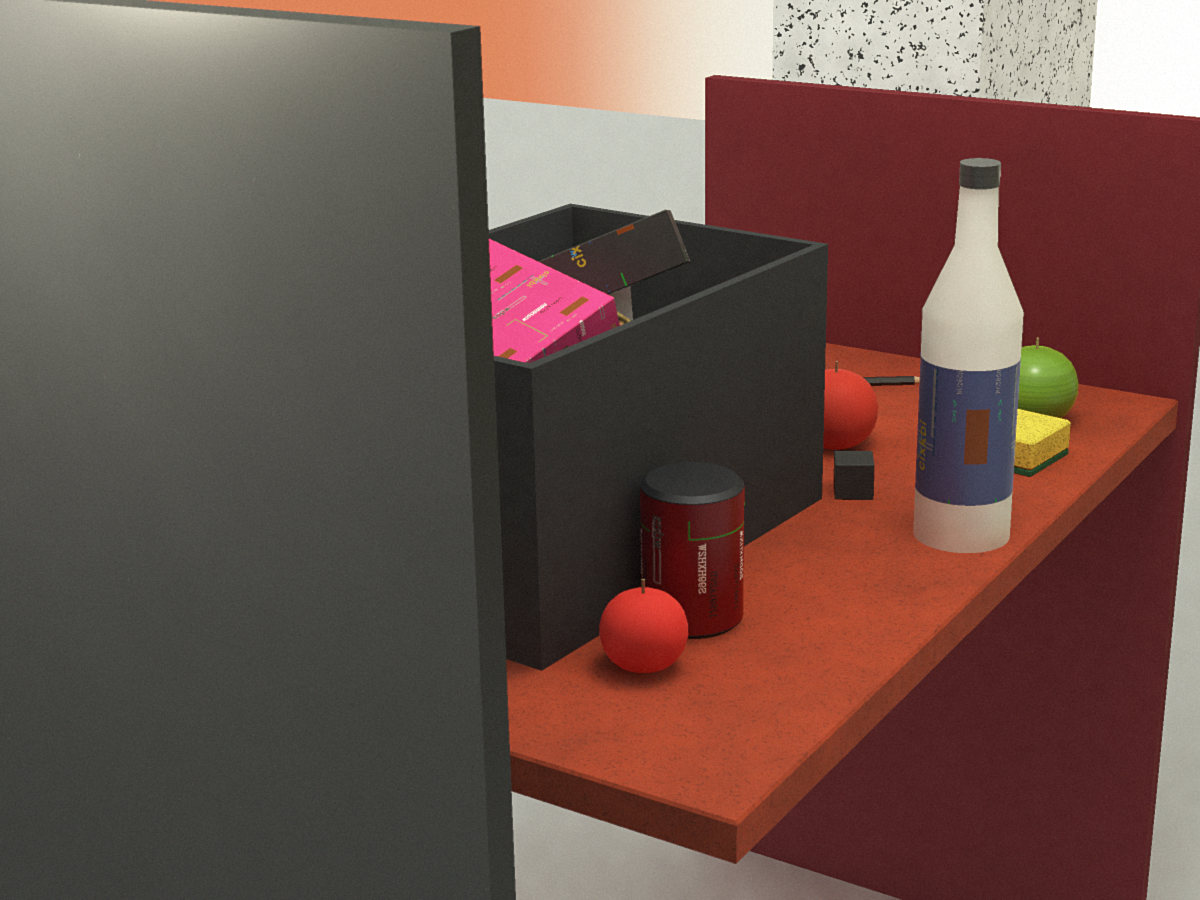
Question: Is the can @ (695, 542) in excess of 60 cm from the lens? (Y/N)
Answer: Y

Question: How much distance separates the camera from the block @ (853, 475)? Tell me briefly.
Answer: The z-distance from the camera to the block @ (853, 475) is 159 cm.

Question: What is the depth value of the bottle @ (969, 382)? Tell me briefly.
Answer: From the lens, the bottle @ (969, 382) is about 145 cm away.

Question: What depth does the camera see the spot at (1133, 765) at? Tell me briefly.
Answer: Relative to the camera, the spot at (1133, 765) sits at a depth of 197 cm.

